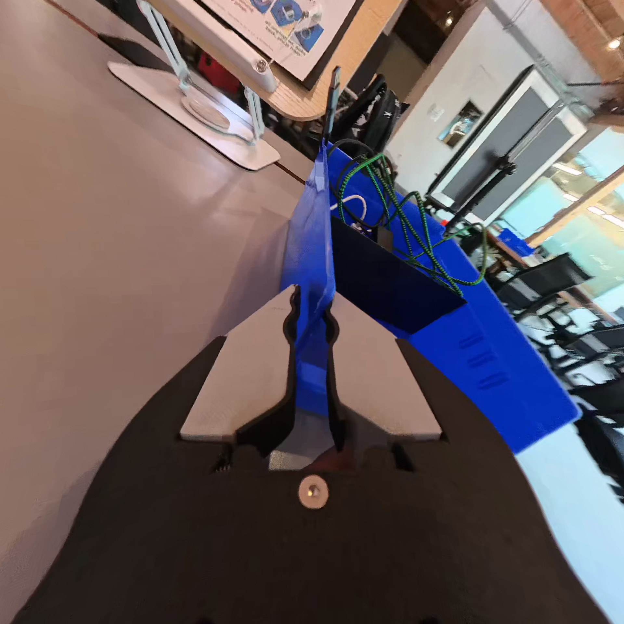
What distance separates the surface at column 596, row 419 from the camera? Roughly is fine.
That's 143 centimeters.
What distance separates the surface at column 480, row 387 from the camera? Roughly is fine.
That's 23 centimeters.
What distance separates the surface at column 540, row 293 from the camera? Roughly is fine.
That's 257 centimeters.
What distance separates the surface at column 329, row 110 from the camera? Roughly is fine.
That's 25 centimeters.
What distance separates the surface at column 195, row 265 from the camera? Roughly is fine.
That's 22 centimeters.
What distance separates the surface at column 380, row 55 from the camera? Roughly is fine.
That's 216 centimeters.
